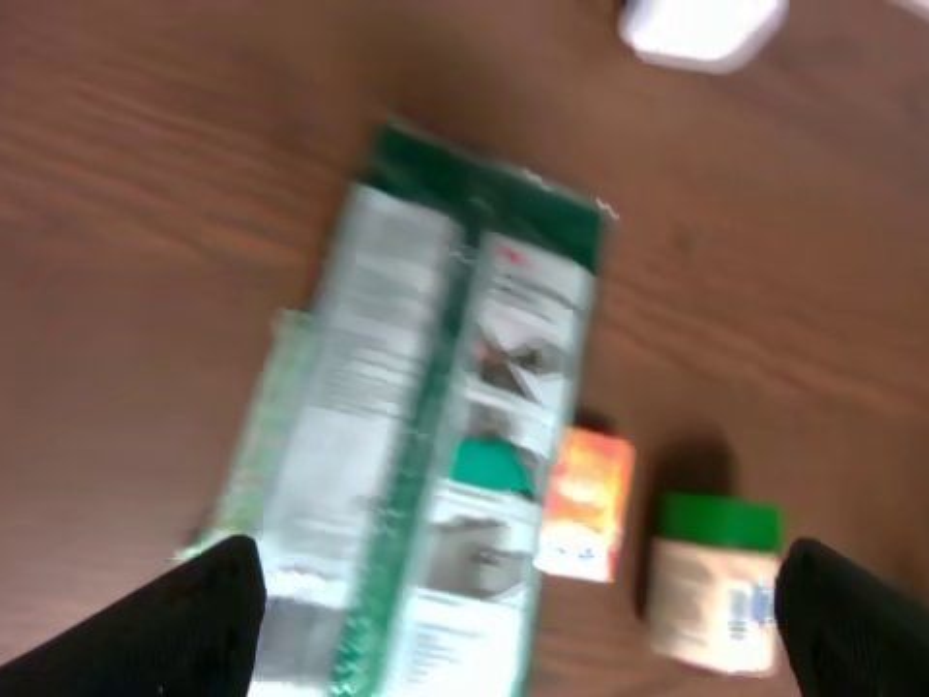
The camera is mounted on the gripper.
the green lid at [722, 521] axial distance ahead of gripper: 178 mm.
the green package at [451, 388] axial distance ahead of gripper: 192 mm.
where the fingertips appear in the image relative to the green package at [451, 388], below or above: Below.
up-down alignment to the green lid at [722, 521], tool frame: Down: 147 mm.
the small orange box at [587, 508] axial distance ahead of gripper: 188 mm.
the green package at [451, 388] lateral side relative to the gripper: Left.
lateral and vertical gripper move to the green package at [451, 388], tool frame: Left: 30 mm and down: 77 mm.
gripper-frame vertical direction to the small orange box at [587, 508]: Down.
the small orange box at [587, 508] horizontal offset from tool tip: Right: 38 mm.
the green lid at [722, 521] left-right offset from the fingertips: Right: 106 mm.
